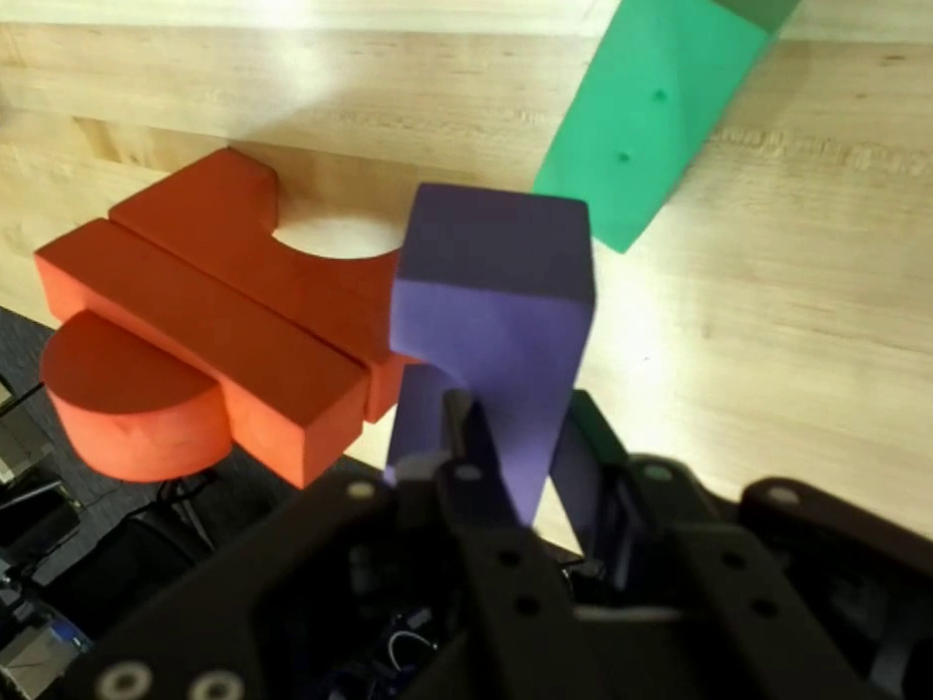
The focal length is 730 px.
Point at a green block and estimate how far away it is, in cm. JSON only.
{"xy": [660, 110], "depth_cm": 19.6}
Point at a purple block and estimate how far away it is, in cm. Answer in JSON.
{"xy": [494, 299], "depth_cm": 14.5}
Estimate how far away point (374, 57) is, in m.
0.28
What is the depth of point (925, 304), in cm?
21.7
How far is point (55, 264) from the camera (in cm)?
29.2
